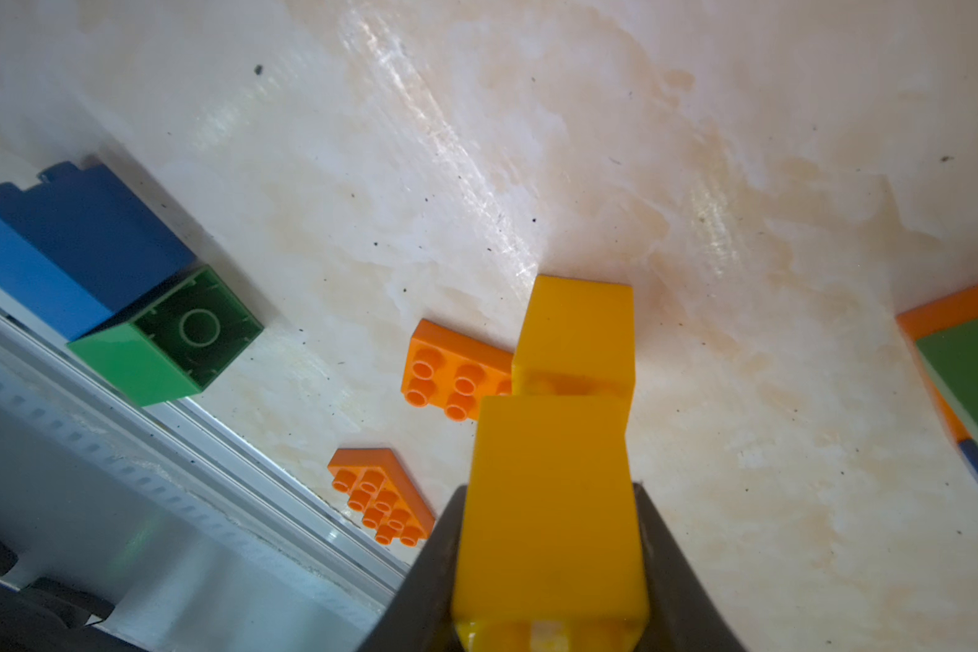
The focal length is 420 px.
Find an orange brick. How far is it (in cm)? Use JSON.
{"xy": [369, 473], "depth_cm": 20.6}
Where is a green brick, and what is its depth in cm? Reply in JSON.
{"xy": [159, 355], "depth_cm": 13.9}
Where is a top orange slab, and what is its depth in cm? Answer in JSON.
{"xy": [456, 370], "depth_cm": 15.5}
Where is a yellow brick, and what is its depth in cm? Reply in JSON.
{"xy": [575, 347], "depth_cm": 11.2}
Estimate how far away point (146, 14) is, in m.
0.11
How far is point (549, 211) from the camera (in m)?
0.13
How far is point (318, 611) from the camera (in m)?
0.36
